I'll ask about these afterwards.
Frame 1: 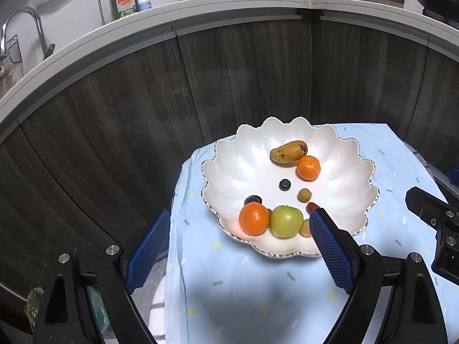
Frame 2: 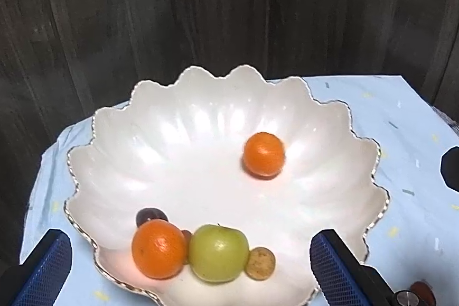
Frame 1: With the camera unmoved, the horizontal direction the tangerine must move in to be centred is left.
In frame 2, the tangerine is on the left.
